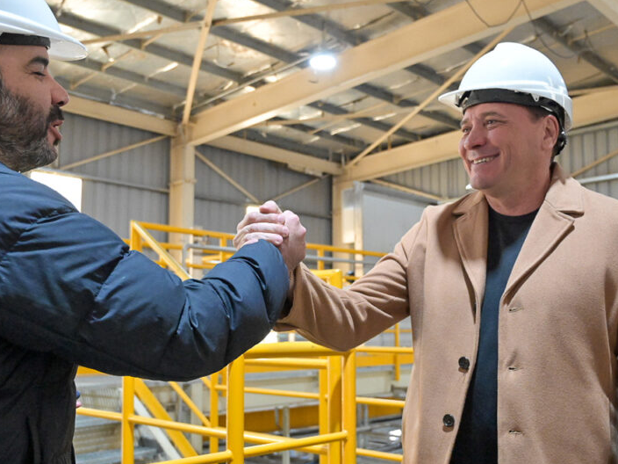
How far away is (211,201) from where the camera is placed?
15.5 meters

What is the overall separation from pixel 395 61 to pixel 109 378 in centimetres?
603

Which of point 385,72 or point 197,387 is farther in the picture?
point 385,72

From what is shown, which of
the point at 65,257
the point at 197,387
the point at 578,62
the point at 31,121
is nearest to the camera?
the point at 65,257

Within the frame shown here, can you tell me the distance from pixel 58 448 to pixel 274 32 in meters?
10.4

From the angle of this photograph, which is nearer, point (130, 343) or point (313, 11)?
point (130, 343)

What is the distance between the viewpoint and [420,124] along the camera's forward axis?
52.2 ft

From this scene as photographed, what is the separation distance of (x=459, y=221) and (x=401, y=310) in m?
0.33

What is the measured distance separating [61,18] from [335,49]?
426 centimetres

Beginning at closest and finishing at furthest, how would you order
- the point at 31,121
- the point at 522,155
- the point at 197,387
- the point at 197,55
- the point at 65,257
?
the point at 65,257 < the point at 31,121 < the point at 522,155 < the point at 197,387 < the point at 197,55

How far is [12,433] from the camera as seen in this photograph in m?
1.22

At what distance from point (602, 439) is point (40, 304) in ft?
4.71

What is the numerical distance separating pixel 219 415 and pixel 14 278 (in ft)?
27.4

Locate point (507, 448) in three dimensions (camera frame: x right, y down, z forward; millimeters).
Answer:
(497, 543, 1830)

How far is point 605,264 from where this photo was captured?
1909mm

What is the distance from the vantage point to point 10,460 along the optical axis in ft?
4.00

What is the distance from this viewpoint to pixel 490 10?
9.31 m

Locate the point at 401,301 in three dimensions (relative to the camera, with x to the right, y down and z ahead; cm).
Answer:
(28, 21, 220)

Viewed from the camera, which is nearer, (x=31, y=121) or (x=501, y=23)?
(x=31, y=121)

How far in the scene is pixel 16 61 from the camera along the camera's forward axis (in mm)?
1427

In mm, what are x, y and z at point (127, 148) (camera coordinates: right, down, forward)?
(-3604, -1666, 13798)

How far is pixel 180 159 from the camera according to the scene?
563 inches

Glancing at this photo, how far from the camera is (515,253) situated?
2.06 metres
